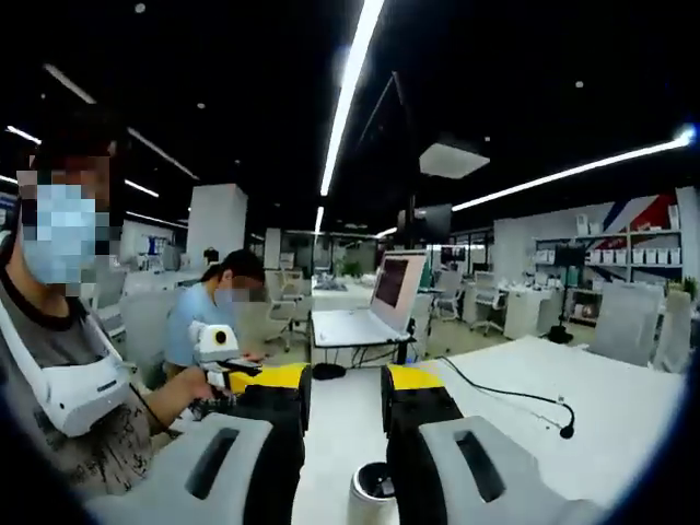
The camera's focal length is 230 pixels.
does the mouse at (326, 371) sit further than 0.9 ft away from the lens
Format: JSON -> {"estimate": true}
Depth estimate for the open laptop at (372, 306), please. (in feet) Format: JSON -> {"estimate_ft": 3.0}
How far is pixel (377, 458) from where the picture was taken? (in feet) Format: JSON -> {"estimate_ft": 0.9}
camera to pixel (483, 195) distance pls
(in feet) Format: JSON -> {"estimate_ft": 12.6}
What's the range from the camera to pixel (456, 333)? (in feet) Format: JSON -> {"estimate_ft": 10.8}
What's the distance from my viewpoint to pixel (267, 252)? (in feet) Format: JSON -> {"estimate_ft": 17.2}
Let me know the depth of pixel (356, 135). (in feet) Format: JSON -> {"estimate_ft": 9.7}
